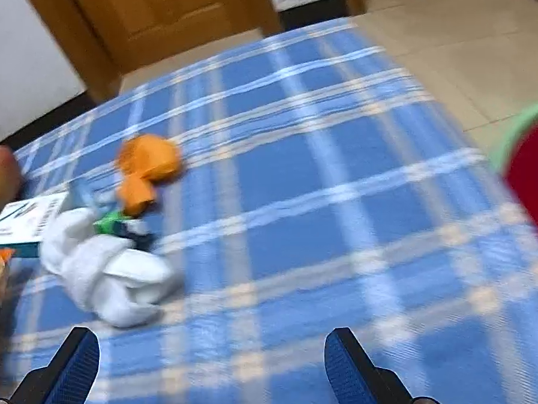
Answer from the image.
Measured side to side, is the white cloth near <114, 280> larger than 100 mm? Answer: No
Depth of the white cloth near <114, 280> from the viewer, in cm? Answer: 19.3 cm
